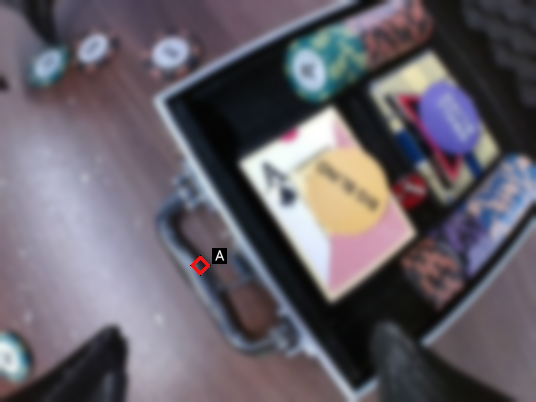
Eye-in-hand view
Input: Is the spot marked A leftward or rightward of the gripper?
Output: Left
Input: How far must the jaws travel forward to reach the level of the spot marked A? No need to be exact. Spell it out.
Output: Eight centimetres
